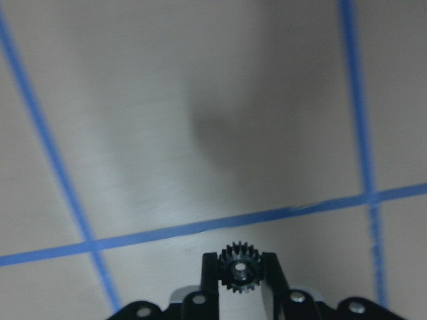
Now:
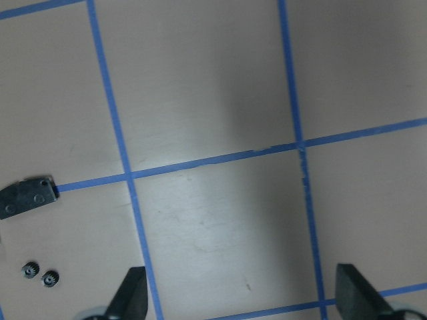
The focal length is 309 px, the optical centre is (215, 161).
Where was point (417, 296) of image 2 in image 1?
out of view
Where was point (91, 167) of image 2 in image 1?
[29, 233]
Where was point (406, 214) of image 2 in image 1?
out of view
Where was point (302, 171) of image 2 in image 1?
[369, 237]
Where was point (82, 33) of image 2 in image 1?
out of view
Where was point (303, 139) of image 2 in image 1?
[376, 190]
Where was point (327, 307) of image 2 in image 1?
out of view
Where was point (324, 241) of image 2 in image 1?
out of view
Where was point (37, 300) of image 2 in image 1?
out of view
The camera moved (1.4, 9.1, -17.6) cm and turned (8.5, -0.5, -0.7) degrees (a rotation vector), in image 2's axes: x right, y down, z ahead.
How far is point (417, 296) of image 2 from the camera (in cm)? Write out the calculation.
Match in image 1: out of view, so can't triangulate
Depth: about 45.2 cm
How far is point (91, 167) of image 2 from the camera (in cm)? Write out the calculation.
Match in image 1: (29, 233)
Lens distortion: small
With the camera's turn undone = (29, 233) rotated by (-8.5, 0.5, 0.7) degrees = (23, 280)
Shift in y = 280 - 167 = 113 px
Pixels from centre = 280 - 161 = 119 px
Depth = (focal length * move down - pixels from centre * move ahead) / shift = (309 * 9.1 - 119 * (-17.6)) / 113 = (2811.9 - (-2094.4)) / 113 = 4906.3 / 113 = 43.4 cm
